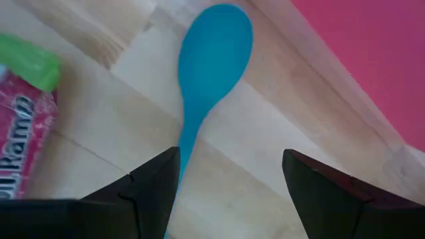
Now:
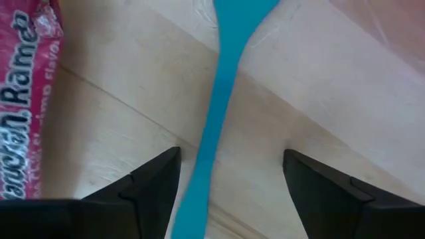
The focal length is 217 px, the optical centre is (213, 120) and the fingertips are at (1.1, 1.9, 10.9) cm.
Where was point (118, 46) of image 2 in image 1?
[101, 114]
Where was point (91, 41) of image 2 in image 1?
[75, 108]
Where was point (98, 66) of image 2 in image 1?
[81, 129]
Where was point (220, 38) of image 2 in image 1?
[185, 111]
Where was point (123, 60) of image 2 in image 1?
[104, 125]
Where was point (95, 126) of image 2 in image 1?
[72, 178]
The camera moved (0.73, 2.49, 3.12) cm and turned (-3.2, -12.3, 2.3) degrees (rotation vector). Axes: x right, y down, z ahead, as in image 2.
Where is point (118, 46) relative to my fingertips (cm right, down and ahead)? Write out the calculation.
Match in image 1: (101, 114)
Lens distortion: small
Without the rotation = (101, 114) rotated by (3.2, 12.3, -2.3) degrees = (154, 106)
Parallax in y = 106 - 46 = 60 px
Pixels from centre = 106 - 120 = -14 px
Depth = (focal length * move down - pixels from centre * move ahead) / parallax = (217 * 2.49 - (-14) * 3.12) / 60 = (540.33 - (-43.68)) / 60 = 584.01 / 60 = 9.7 cm
Right of the camera = (x - centre x) * depth / focal length = (118 - 213) * 9.7 / 217 = -4.2 cm
Down from the camera = (y - centre y) * depth / focal length = (46 - 120) * 9.7 / 217 = -3.3 cm
From the fingertips = (right, down, depth) - fingertips = (-4.2, -3.3, 9.7) - (1.1, 1.9, 10.9) = (-5.3, -5.2, -1.2) cm
Between the fingers? no
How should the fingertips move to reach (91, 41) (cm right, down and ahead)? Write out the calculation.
Match in image 1: (75, 108)
Lens distortion: small
Without the rotation = (75, 108) rotated by (3.2, 12.3, -2.3) degrees = (132, 102)
Parallax in y = 102 - 41 = 61 px
Pixels from centre = 102 - 120 = -18 px
Depth = (focal length * move down - pixels from centre * move ahead) / parallax = (217 * 2.49 - (-18) * 3.12) / 61 = (540.33 - (-56.16)) / 61 = 596.49 / 61 = 9.8 cm
Right of the camera = (x - centre x) * depth / focal length = (91 - 213) * 9.8 / 217 = -5.5 cm
Down from the camera = (y - centre y) * depth / focal length = (41 - 120) * 9.8 / 217 = -3.6 cm
From the fingertips = (right, down, depth) - fingertips = (-5.5, -3.6, 9.8) - (1.1, 1.9, 10.9) = (-6.6, -5.5, -1.1) cm
Between the fingers? no
